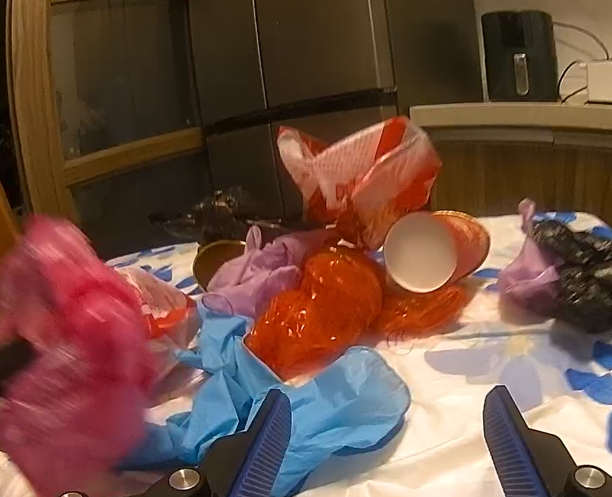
Find the depth of point x=472, y=434. -> 6.8in.
In this picture, how far from the camera is point x=172, y=204? -> 54.4in.
I want to know how far point x=561, y=206 is from the camera. -> 31.1in.
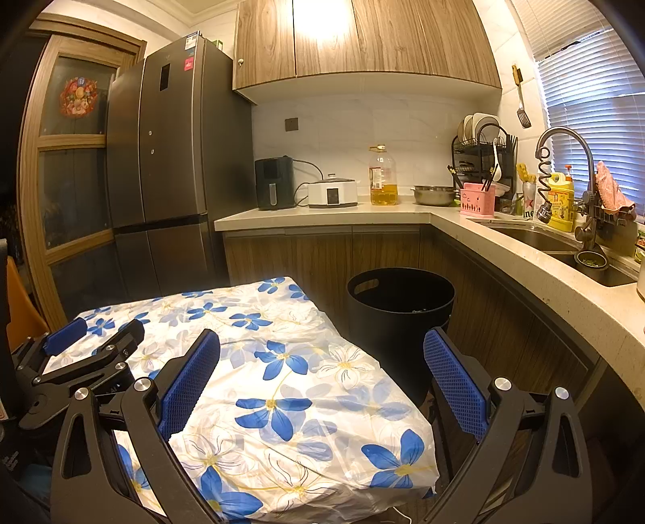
Find the depth of point x=154, y=284. -> 44.4in.
In this picture, how far from the camera is point x=206, y=302? -> 24.0in.
I want to know how far point x=418, y=219 is from the camera. -> 38.1in.
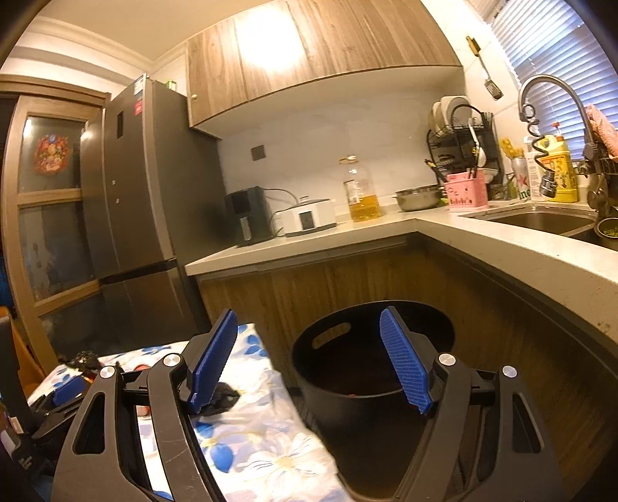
Find the depth of point x=353, y=153. -> 51.4in.
In this picture, how far from the camera is point x=213, y=118? -> 42.3in.
I want to know how far point x=195, y=356 is from the camera. -> 3.0in.
